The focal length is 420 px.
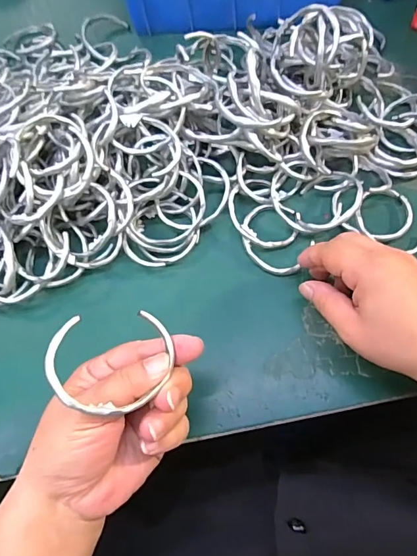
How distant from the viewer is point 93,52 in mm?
452

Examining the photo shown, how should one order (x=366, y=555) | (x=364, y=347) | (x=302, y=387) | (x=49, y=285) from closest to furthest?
(x=366, y=555), (x=364, y=347), (x=302, y=387), (x=49, y=285)

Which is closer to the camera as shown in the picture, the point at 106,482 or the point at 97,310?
the point at 106,482

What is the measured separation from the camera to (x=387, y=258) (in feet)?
0.861

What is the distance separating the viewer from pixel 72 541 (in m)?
0.238

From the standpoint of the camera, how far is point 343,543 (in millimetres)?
213

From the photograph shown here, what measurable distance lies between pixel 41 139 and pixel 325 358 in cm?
28.2

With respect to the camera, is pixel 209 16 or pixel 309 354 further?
pixel 209 16

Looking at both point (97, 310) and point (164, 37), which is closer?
point (97, 310)

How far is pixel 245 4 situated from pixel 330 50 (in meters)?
0.165

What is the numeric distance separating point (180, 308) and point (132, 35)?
322mm

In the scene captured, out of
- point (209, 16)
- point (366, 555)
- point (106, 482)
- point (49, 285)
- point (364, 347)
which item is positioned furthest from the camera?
point (209, 16)

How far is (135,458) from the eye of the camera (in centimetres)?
25.0

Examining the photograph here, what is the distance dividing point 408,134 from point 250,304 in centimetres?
21.5

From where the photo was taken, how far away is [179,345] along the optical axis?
0.246 metres

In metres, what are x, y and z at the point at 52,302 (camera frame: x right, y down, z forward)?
(-0.130, 0.021, 0.361)

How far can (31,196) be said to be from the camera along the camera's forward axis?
0.318 metres

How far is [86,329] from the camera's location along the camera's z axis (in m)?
0.344

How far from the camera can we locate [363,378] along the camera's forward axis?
1.009ft

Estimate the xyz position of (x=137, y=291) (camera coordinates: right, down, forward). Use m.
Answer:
(-0.058, 0.011, 0.352)

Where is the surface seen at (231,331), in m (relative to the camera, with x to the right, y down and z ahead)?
(0.019, 0.043, 0.334)

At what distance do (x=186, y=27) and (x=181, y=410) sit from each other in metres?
0.400
